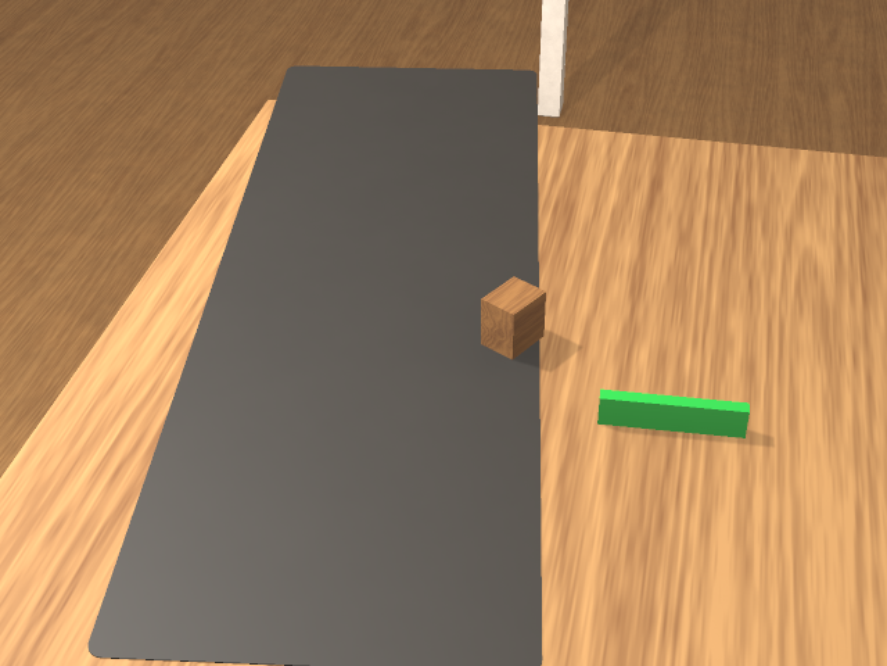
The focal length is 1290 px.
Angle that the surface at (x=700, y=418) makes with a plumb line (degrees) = 0
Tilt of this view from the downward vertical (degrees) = 53
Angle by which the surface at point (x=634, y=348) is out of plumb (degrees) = 90
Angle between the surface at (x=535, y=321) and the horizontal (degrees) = 90
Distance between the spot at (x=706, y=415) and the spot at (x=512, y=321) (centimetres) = 13.6
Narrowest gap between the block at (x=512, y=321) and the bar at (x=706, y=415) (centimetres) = 7.4
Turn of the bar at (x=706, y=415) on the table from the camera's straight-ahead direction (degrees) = 81
